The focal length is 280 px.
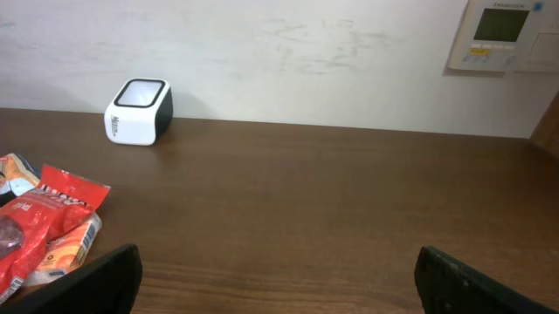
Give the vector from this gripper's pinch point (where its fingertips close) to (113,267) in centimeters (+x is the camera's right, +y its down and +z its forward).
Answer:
(-4.6, -0.4, -1.6)

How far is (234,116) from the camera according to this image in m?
0.633

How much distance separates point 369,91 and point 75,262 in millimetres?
565

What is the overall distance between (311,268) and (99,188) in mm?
237

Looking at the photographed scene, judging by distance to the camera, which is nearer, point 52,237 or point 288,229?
point 52,237

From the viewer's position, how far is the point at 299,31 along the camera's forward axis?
0.546m

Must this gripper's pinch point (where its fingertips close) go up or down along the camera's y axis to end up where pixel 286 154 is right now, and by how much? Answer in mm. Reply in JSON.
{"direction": "up", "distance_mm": 37}

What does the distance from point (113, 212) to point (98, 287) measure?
12.78 inches

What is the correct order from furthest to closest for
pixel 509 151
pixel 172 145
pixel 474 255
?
pixel 509 151 > pixel 172 145 > pixel 474 255

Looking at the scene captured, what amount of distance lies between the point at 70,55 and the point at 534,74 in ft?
3.120

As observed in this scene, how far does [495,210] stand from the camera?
0.402 meters

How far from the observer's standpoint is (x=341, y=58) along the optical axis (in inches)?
22.37

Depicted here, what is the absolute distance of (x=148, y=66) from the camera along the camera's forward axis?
582 millimetres

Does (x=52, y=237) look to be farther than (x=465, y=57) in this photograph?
No

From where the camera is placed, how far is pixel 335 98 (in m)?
0.609

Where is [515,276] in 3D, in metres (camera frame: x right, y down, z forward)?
(0.257, 0.130, 0.302)

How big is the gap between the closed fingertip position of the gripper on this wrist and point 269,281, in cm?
20.6

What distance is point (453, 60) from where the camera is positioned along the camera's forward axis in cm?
56.0

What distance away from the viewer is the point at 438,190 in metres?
0.438

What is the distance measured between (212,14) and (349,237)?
46.4cm

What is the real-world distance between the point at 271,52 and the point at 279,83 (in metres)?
0.064

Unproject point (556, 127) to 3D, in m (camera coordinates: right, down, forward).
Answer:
(0.587, -0.059, 0.590)

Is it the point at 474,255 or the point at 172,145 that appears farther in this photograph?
the point at 172,145

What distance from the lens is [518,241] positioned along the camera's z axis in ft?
1.146

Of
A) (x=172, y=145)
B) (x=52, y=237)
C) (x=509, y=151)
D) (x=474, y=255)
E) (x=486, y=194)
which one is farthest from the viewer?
(x=509, y=151)

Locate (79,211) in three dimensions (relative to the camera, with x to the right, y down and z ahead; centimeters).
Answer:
(-19.6, 5.5, 27.8)

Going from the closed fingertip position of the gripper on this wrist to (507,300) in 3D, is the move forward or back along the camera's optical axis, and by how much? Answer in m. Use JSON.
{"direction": "back", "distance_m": 0.035}
